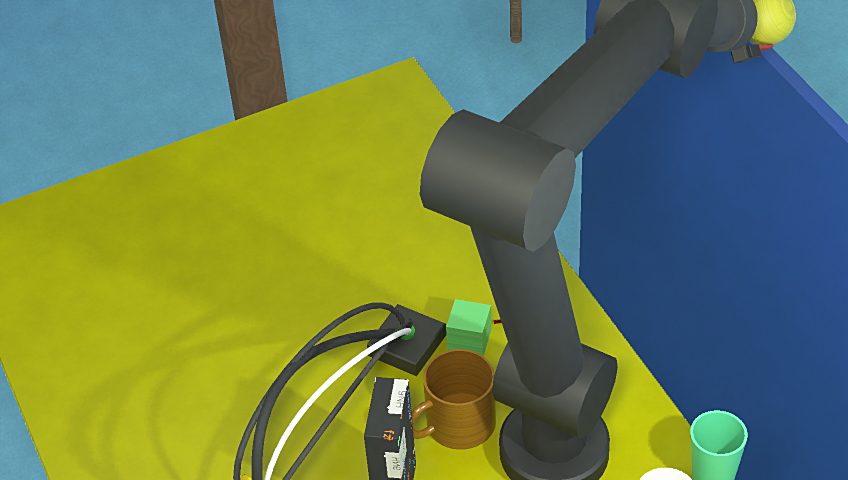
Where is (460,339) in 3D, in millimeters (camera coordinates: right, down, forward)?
(47, 128, 2186)

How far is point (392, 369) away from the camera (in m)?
2.193

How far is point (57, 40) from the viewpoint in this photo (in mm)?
4150

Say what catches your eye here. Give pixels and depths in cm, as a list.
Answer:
- box [390, 431]: 191.5 cm

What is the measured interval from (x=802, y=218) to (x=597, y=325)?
0.333 metres

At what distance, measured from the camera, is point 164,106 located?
396.8cm

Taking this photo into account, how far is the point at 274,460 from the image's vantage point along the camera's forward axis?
1.960 meters

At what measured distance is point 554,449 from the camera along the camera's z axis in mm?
2017

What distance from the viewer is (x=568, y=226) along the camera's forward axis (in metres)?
3.644

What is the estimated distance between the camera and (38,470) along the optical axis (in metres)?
3.274

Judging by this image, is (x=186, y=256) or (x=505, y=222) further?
(x=186, y=256)

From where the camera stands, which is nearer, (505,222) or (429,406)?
(505,222)

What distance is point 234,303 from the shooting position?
2283 mm

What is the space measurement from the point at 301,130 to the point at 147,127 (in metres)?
1.489

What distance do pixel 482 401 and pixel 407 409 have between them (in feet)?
0.377

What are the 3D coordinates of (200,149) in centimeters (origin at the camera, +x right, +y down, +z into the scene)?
(-32.7, -13.2, 249.0)

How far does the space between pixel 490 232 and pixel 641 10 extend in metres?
0.458

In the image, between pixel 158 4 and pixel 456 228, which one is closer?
pixel 456 228
